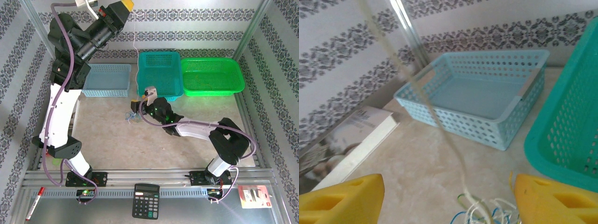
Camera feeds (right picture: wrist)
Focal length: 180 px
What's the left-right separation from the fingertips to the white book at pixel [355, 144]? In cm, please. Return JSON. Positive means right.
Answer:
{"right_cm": -21.7}
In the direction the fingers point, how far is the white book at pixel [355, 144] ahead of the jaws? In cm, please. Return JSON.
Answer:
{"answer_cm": 28.5}
